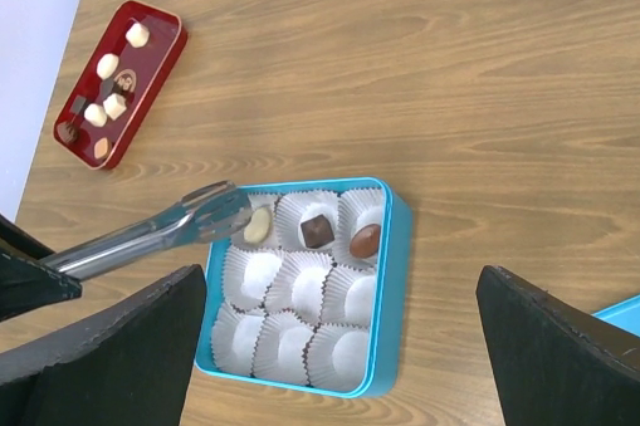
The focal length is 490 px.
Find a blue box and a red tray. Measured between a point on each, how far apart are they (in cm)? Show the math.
Blue box: at (397, 223), depth ≈ 42.2 cm
Red tray: at (146, 65), depth ≈ 69.3 cm
Difference in the image plane ≈ 40.9 cm
Depth difference = 69.3 - 42.2 = 27.1 cm
Total distance = √(difference in the image plane² + depth difference²) = √(40.9² + 27.1²) = 49.1 cm
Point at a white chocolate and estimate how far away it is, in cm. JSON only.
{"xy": [137, 35], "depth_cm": 69.7}
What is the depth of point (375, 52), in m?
0.515
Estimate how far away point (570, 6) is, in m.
0.428
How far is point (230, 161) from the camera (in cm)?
57.6
